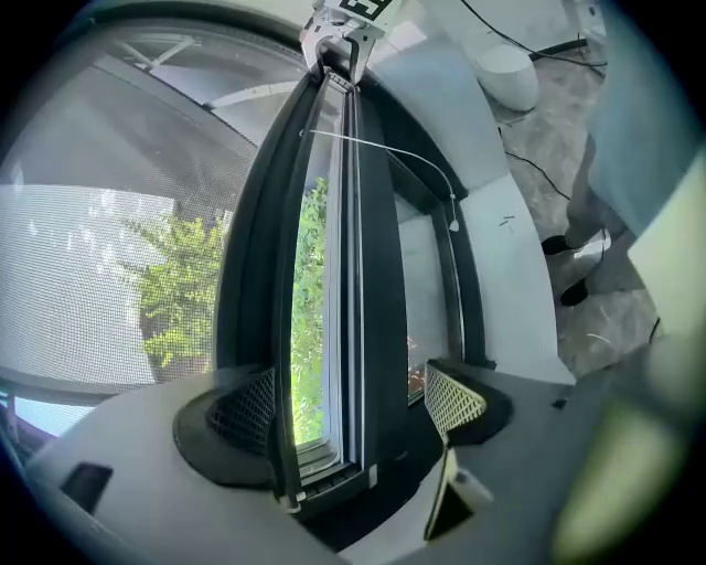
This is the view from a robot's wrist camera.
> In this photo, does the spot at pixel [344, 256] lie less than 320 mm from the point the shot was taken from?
Yes
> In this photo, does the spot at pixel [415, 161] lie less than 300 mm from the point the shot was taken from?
No
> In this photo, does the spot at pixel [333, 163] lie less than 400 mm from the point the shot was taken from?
Yes
